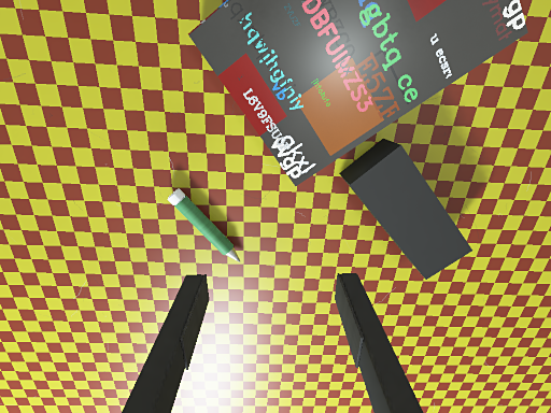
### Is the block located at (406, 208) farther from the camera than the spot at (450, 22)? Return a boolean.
true

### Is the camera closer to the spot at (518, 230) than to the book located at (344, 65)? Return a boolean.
false

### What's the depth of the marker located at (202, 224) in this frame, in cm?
Estimated at 23.0cm.

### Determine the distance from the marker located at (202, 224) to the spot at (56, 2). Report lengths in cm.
I'd say 18.0cm.

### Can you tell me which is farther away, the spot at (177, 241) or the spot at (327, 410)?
The spot at (327, 410) is the more distant one.

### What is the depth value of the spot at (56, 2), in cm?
It's about 17.9cm away.

